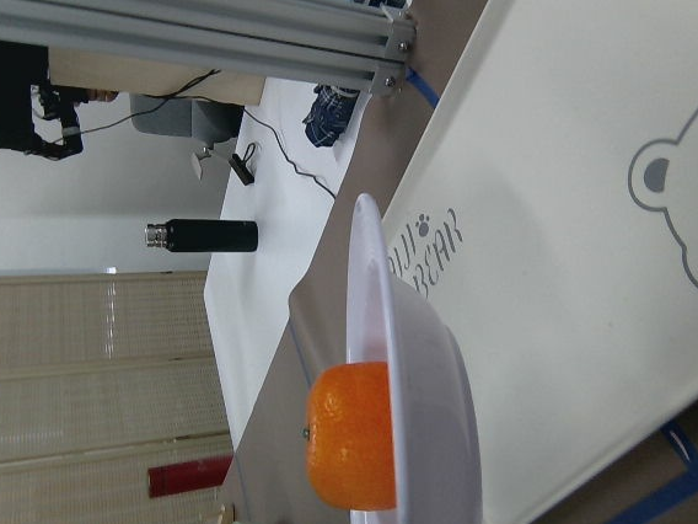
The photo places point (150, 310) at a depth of 2.29m.
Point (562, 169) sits 0.34m from the camera.
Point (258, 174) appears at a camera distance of 1.22m.
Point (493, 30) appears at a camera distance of 0.38m.
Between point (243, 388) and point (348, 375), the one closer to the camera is point (348, 375).
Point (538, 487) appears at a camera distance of 0.36m.
